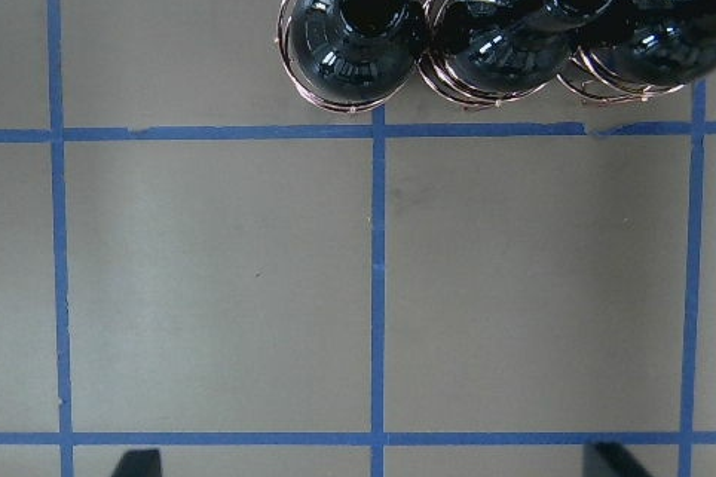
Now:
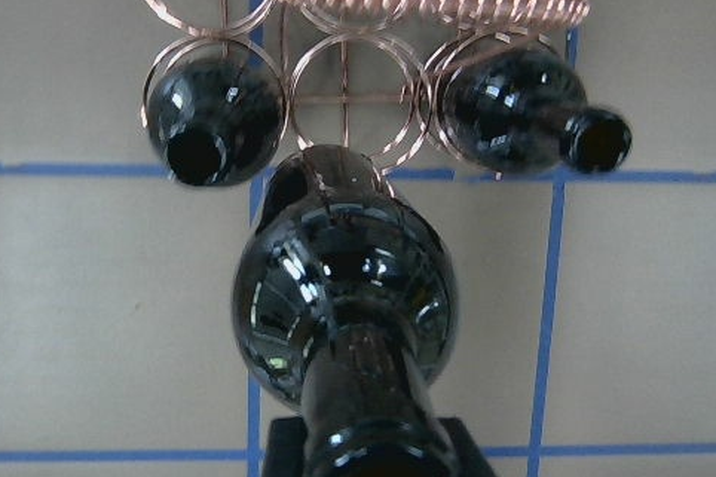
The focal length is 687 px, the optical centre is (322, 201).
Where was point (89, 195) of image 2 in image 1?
[211, 159]
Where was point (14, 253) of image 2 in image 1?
[136, 220]
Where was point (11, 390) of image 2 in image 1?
[128, 364]
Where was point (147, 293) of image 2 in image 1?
[268, 260]
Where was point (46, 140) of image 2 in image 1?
[171, 105]
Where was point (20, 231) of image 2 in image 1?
[142, 197]
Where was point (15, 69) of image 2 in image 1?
[143, 35]
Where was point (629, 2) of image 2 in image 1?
out of view
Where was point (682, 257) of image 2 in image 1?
out of view
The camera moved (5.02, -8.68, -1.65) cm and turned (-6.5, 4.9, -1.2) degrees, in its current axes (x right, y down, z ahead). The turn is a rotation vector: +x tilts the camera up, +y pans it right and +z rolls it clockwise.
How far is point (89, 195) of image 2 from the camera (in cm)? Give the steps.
Same point in image 1: (211, 159)
Lens distortion: small
Without the rotation = (211, 159) rotated by (6.5, -4.9, 1.2) degrees = (149, 75)
Parallax in y = 75 - 195 = -120 px
Pixels from centre = 75 - 201 = -126 px
Depth = (focal length * move down - pixels from centre * move ahead) / parallax = (687 * (-8.68) - (-126) * (-1.65)) / (-120) = (-5963.16 - 207.9) / (-120) = -6171.06 / (-120) = 51.4 cm
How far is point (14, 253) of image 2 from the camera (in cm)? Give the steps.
Same point in image 1: (136, 220)
Lens distortion: small
Without the rotation = (136, 220) rotated by (6.5, -4.9, 1.2) degrees = (71, 137)
Parallax in y = 137 - 253 = -116 px
Pixels from centre = 137 - 201 = -64 px
Depth = (focal length * move down - pixels from centre * move ahead) / parallax = (687 * (-8.68) - (-64) * (-1.65)) / (-116) = (-5963.16 - 105.6) / (-116) = -6068.76 / (-116) = 52.3 cm
